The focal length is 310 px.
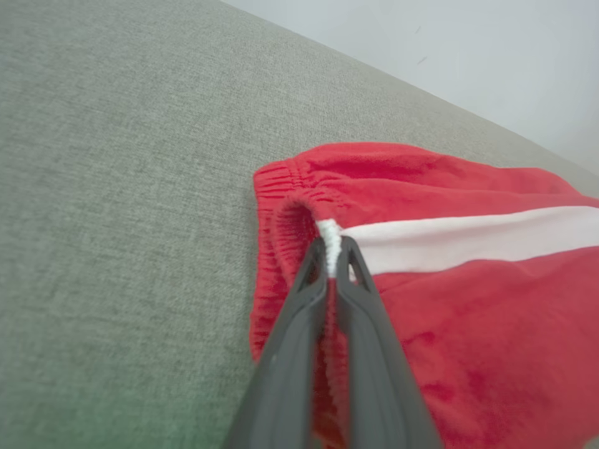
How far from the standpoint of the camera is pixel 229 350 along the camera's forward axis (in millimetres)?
103

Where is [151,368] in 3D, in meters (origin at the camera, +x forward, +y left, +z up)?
(0.094, 0.045, -0.044)

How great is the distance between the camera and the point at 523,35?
48.6 centimetres

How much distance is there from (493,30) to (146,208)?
620mm

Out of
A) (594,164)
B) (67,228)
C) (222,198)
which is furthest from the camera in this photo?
(594,164)

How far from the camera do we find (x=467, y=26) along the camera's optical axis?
48.8 centimetres

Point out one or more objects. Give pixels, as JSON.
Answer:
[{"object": "stretchy waistband", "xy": [278, 205]}]

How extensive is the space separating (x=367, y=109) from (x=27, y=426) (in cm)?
25.1

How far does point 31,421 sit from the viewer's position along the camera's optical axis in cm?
7.9

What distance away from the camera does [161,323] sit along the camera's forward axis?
0.102m

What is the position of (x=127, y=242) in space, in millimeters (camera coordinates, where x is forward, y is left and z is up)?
(114, 61, -7)

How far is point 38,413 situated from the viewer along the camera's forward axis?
0.265 ft

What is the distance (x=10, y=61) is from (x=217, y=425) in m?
0.185

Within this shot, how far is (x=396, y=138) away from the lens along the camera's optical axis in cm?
22.5

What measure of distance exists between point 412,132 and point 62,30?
0.235 m

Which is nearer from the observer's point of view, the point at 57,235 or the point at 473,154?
the point at 57,235

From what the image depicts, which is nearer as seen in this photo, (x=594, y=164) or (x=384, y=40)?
(x=384, y=40)

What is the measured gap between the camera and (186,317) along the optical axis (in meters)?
0.105
